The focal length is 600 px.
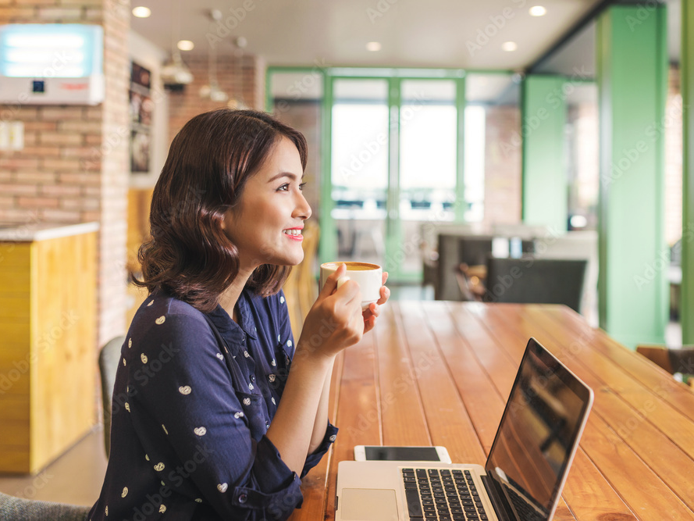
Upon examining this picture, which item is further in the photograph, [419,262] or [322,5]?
[419,262]

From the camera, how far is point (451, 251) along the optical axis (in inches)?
197

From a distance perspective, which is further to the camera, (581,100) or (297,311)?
(581,100)

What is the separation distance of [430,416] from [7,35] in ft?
9.72

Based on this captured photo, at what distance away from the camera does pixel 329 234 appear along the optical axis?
852cm

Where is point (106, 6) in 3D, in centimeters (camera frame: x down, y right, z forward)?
(-132, -126, 310)

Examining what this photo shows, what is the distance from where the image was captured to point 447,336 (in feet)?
7.04

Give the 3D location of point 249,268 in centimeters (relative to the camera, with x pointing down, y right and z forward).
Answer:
(1, -17, 105)

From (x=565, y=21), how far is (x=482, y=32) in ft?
2.83

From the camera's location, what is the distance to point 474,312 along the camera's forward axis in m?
2.59

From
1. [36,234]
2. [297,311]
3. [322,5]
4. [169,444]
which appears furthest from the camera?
[322,5]

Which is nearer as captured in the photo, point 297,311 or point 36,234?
point 36,234

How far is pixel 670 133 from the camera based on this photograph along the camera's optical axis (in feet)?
25.4

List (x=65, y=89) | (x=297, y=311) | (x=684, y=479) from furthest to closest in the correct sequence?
(x=297, y=311) → (x=65, y=89) → (x=684, y=479)

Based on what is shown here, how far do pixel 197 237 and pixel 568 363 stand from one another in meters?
1.23

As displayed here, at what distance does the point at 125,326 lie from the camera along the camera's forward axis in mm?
3631

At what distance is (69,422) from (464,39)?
5750 mm

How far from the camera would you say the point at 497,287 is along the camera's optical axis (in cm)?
325

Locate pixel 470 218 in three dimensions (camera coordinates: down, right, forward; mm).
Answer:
(-602, 1762, 8621)

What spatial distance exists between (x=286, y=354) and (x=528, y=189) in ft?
24.8

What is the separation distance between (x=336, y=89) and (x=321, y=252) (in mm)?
2301

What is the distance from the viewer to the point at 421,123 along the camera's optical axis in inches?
333

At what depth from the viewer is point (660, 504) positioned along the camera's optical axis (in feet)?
3.06
